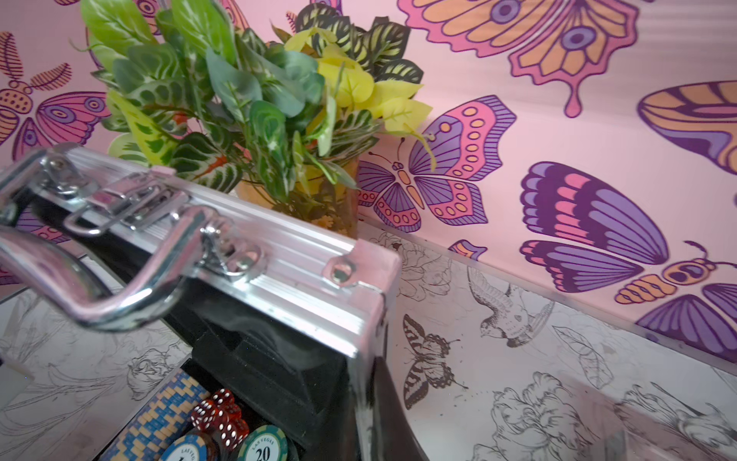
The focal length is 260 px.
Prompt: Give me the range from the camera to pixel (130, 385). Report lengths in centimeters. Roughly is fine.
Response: 28cm

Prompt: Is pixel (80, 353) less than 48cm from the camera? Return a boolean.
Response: true

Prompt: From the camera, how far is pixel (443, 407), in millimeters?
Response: 258mm

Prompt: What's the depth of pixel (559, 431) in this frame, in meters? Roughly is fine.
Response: 0.24m

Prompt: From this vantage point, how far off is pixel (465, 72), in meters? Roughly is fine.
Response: 0.30m

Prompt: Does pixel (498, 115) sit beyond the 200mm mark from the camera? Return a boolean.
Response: true

